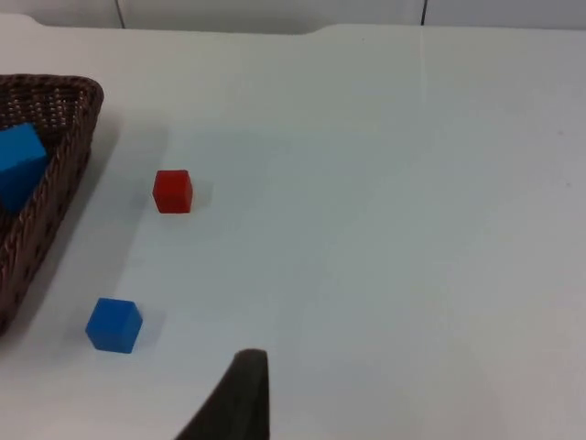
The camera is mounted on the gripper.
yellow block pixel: Yellow block not visible.
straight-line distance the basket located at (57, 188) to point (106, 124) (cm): 17
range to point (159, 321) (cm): 45
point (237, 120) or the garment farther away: No garment in view.
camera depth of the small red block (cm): 50
